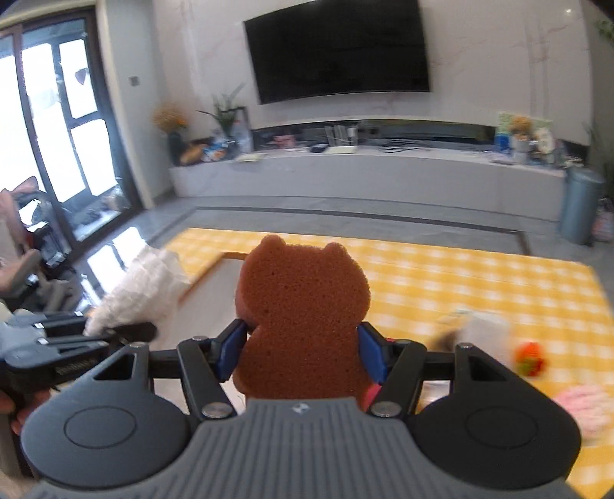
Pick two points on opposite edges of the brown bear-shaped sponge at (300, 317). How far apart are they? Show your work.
Real size ~ 5.2 cm
Endpoints: (239, 316), (362, 320)
Apparent size = sqrt((362 - 239)**2 + (320 - 316)**2) = 123 px
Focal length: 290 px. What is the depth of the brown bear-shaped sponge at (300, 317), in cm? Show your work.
Depth = focal length * real size / apparent size = 290 * 5.2 / 123 = 12.3 cm
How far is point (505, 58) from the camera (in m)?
1.057
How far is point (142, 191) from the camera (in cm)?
241.9
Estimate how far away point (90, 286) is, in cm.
154.9
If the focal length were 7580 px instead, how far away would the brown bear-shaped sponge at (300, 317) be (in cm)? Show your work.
Depth = focal length * real size / apparent size = 7580 * 5.2 / 123 = 320.5 cm
